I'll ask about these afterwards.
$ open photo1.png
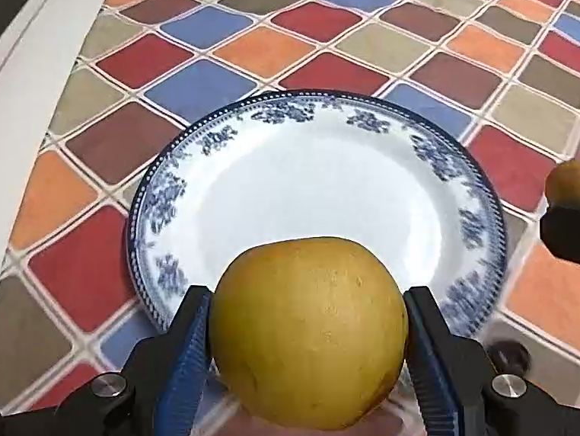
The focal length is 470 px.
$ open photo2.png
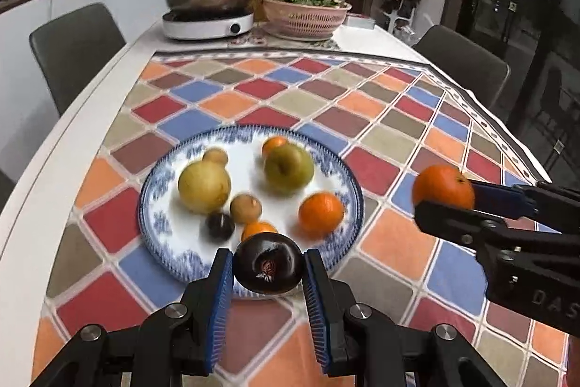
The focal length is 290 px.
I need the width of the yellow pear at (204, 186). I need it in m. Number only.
0.048
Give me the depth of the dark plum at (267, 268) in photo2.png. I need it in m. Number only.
0.113
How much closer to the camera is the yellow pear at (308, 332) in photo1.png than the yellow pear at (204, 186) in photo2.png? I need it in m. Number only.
0.153
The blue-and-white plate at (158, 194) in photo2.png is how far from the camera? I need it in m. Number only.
0.270
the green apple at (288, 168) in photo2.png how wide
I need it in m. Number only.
0.047
